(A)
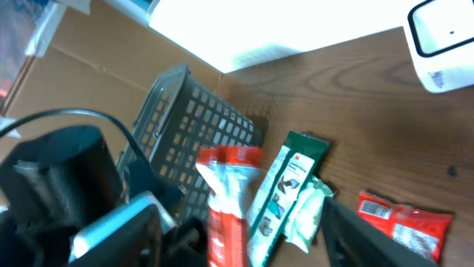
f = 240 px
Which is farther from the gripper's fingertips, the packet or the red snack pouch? the packet
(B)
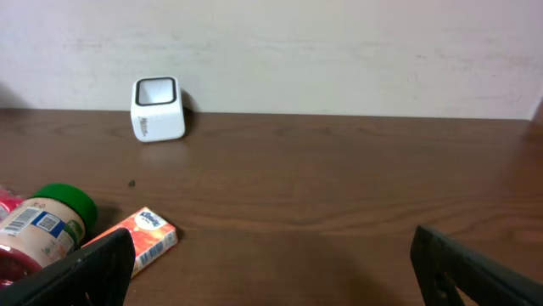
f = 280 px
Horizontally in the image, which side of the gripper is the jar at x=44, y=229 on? left
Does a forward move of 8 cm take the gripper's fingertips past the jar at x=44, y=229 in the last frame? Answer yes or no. no
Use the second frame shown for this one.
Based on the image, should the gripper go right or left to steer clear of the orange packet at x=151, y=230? right
